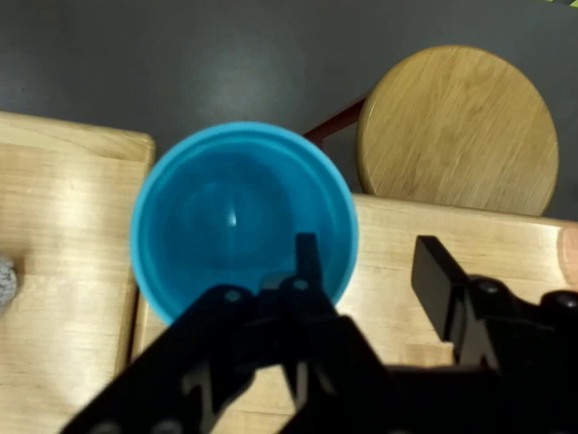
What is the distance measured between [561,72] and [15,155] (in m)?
1.733

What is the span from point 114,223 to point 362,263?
0.168 metres

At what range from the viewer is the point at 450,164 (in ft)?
2.192

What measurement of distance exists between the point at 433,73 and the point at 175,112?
0.840 meters

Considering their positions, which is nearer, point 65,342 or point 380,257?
point 65,342

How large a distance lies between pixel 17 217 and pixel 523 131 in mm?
692

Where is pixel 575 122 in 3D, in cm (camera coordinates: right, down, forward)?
(99.2, -32.7, 152.3)

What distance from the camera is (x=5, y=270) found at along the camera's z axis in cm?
25.6

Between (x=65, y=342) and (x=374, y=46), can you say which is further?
(x=374, y=46)

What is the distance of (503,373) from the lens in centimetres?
8.6

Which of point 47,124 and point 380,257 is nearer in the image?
point 47,124

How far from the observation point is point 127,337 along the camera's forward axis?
0.934 feet

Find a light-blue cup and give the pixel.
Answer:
[207, 199]

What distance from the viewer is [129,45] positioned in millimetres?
1292

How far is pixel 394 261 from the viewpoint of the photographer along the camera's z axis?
313 mm

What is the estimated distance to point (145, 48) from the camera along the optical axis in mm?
1299

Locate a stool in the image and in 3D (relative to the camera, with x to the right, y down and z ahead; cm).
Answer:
[459, 130], at (26.0, -13.2, 67.2)

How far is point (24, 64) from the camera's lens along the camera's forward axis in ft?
4.054

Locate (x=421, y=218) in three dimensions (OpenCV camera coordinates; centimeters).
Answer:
(9.5, 0.1, 31.7)
